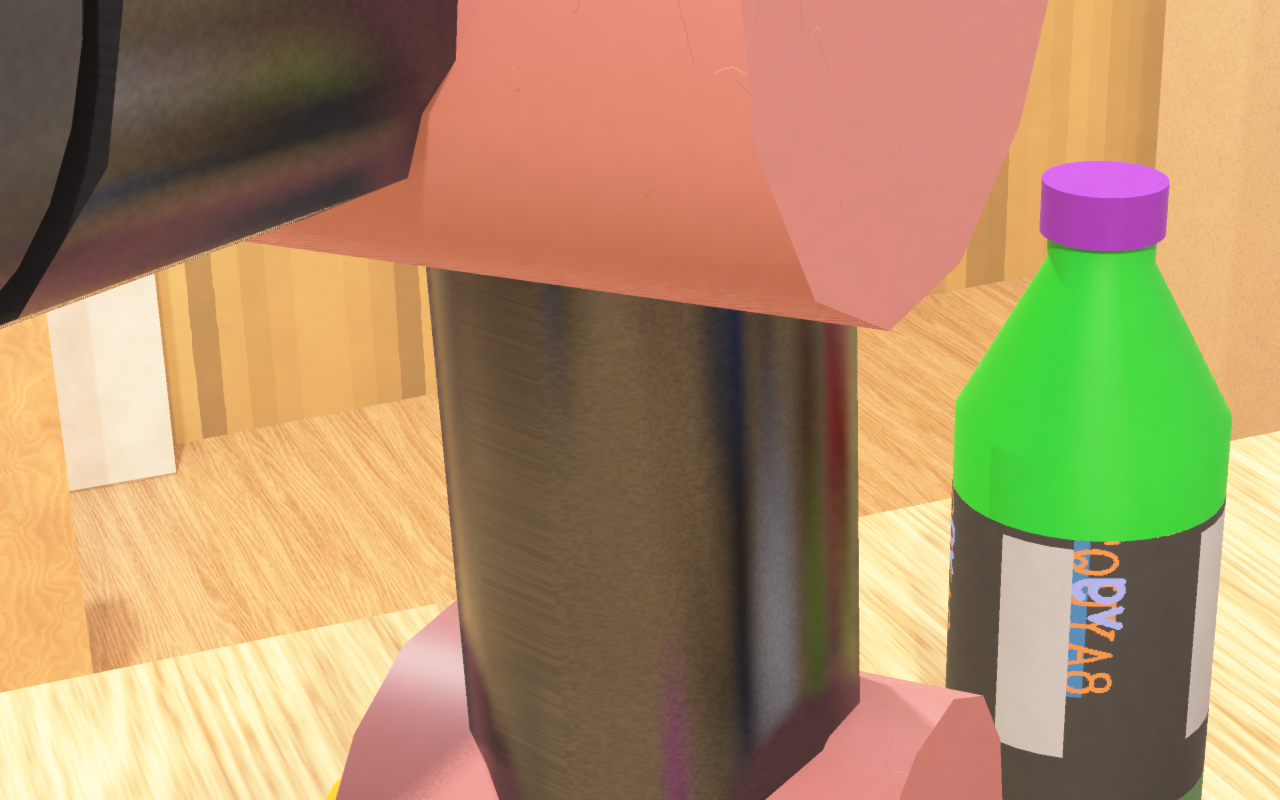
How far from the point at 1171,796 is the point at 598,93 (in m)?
0.46

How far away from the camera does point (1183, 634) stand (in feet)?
1.86

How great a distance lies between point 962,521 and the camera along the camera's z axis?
1.888 ft

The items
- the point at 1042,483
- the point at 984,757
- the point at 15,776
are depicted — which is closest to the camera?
the point at 984,757

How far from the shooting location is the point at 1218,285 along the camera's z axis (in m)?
2.68

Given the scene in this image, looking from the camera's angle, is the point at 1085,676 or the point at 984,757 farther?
the point at 1085,676

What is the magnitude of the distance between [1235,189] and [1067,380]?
2159 mm

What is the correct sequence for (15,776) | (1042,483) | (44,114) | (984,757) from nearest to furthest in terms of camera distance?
(44,114), (984,757), (1042,483), (15,776)

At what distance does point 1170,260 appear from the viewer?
2.76 m

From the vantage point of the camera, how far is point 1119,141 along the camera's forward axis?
3.35m

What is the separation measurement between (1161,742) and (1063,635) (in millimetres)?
42

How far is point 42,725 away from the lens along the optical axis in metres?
0.71

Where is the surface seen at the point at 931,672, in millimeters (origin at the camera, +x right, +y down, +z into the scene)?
(92, 86, 732)

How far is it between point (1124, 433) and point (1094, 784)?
94 mm

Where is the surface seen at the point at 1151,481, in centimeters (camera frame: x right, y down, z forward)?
(12.1, 1.9, 54.5)

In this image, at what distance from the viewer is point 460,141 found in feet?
0.56

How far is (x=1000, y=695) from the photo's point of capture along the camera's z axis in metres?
0.58

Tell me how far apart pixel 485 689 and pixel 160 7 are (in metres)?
0.24

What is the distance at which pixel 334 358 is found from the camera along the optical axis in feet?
9.57

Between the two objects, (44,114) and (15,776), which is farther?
(15,776)

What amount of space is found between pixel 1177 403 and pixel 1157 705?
3.07 inches

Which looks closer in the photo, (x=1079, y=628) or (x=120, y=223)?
(x=120, y=223)

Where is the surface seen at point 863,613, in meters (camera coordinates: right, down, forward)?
(0.074, 0.071, 0.770)
